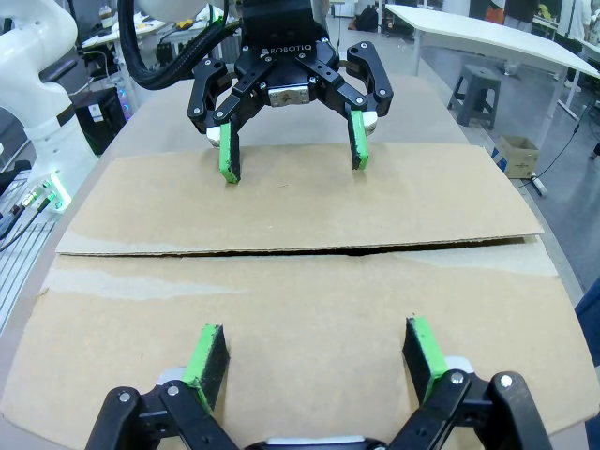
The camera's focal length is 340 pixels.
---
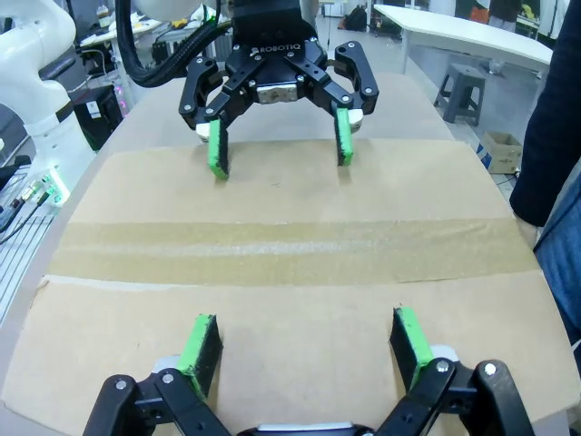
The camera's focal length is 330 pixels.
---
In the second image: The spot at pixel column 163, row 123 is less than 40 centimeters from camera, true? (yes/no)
No

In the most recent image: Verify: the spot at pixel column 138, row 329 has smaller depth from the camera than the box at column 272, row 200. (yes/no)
Yes

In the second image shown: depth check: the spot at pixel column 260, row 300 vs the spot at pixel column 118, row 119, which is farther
The spot at pixel column 118, row 119

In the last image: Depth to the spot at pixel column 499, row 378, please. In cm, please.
7.8 centimeters

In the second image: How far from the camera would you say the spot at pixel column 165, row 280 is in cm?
17.1 centimeters

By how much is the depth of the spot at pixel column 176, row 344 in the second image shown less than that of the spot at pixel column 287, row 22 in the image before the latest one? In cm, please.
7.3 centimeters

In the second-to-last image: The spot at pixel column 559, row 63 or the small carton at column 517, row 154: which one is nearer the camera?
The spot at pixel column 559, row 63

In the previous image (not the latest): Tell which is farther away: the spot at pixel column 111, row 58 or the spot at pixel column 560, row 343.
The spot at pixel column 111, row 58

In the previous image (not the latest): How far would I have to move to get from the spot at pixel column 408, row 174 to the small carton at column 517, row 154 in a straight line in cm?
184.9 centimeters

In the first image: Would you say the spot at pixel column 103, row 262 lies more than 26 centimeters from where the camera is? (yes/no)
No

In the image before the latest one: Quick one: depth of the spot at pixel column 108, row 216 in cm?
22.6 centimeters

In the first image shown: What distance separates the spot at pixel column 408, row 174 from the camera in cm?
24.5 centimeters

